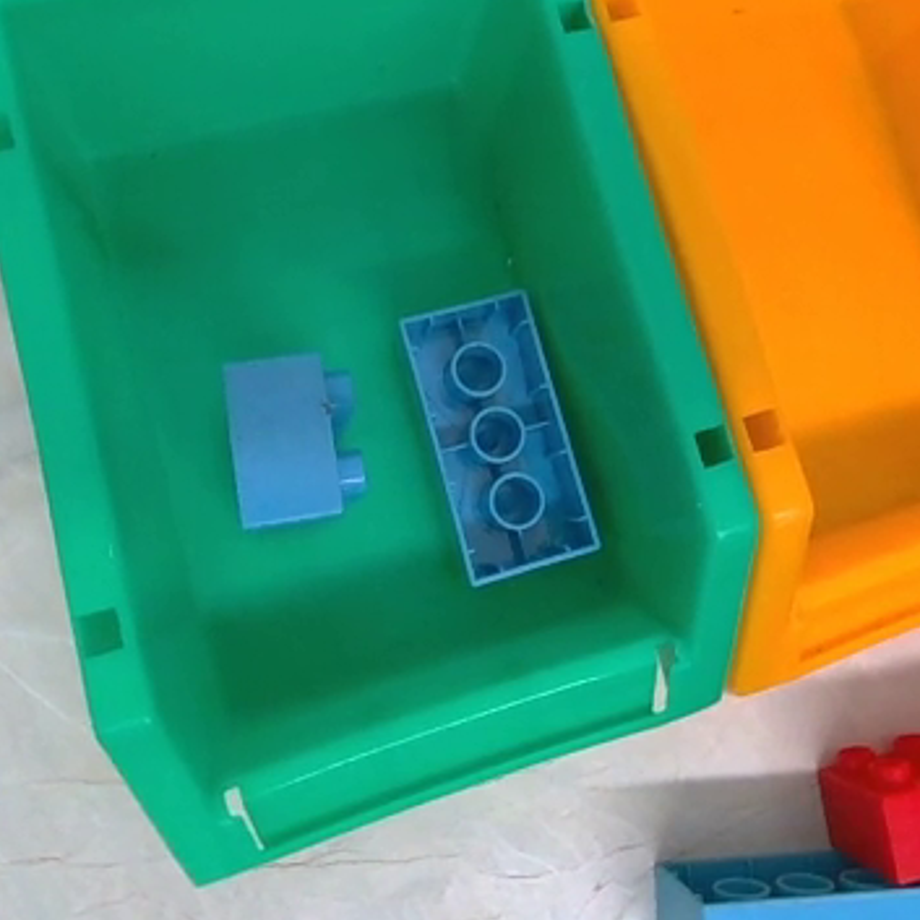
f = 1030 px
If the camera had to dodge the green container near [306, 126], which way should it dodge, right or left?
Right.
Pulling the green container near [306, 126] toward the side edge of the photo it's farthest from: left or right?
Right.
